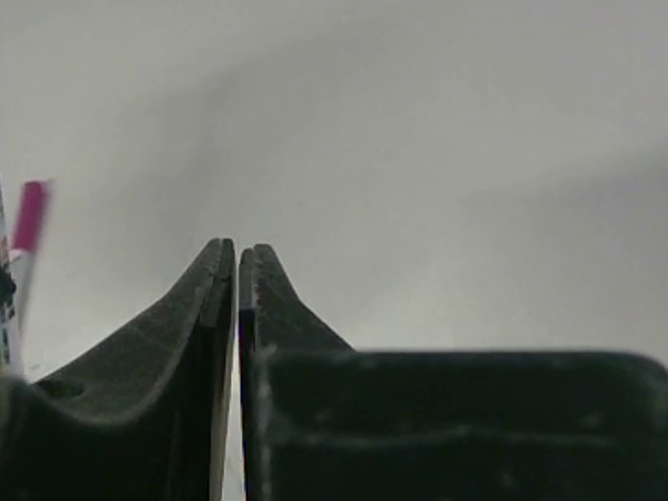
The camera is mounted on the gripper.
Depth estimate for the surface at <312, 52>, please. 0.380 metres or so.
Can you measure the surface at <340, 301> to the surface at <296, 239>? Looks like 0.039 metres.
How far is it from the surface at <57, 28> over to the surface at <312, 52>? Straight line: 0.191 metres.
